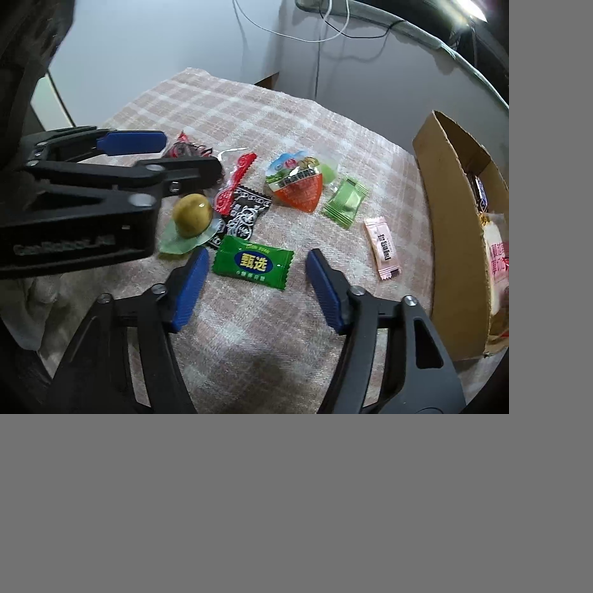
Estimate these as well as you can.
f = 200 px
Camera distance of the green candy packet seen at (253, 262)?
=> Approximately 10.9 cm.
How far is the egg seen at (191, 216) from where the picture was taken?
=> Approximately 11.5 cm.
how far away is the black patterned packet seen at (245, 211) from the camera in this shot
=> Approximately 12.5 cm.
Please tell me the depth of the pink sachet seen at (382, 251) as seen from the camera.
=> Approximately 11.3 cm.
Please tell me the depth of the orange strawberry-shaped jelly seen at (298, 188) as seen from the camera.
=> Approximately 12.9 cm.
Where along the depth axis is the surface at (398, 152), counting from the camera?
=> Approximately 17.8 cm.
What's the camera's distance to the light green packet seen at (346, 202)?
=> Approximately 13.4 cm.
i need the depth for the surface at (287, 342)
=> Approximately 8.9 cm.
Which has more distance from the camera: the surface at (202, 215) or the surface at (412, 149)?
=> The surface at (412, 149).
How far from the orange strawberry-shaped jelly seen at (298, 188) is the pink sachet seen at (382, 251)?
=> Approximately 7.7 cm.
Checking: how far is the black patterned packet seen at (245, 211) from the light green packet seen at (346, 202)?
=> Approximately 7.4 cm.
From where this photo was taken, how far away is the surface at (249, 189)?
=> Approximately 13.9 cm.
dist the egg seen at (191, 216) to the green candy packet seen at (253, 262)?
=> Approximately 4.6 cm.
